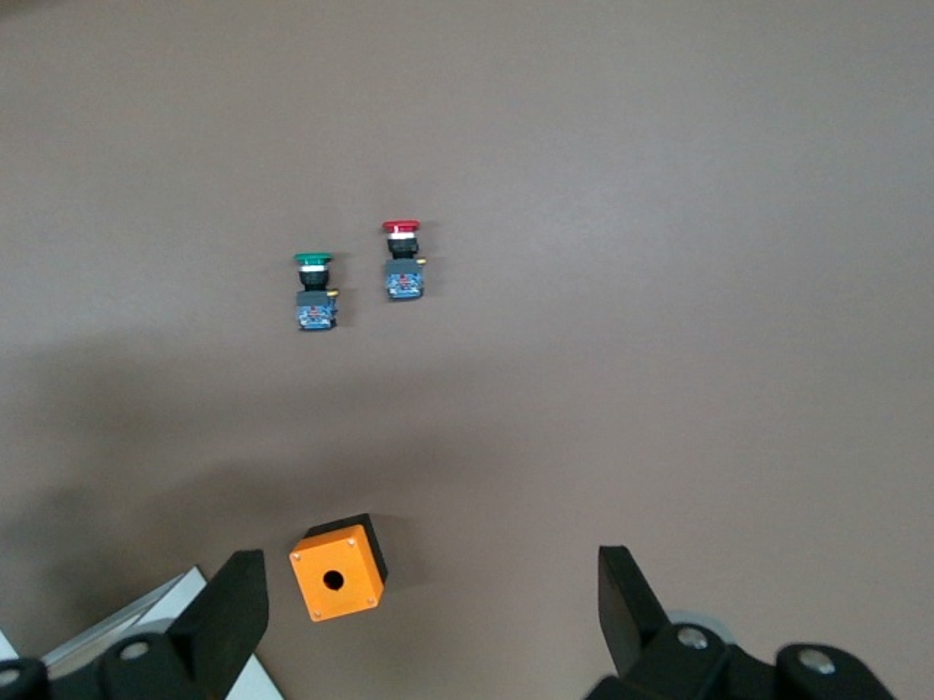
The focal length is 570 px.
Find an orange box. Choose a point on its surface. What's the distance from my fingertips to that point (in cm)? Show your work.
Where the fingertips would meet: pixel (433, 557), depth ≈ 16.4 cm
Orange box: pixel (339, 565), depth ≈ 57.5 cm
Forward = object depth - fingertip depth = 57.5 - 16.4 = 41.1 cm
Right of the fingertips ≈ -12.3 cm
Down from the fingertips ≈ 15.8 cm
Straight-line distance = √(forward² + right² + down²) = √(41.1² + (-12.3)² + 15.8²) = 45.7 cm
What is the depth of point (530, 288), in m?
0.594
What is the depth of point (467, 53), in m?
0.565
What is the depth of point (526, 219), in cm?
58.5
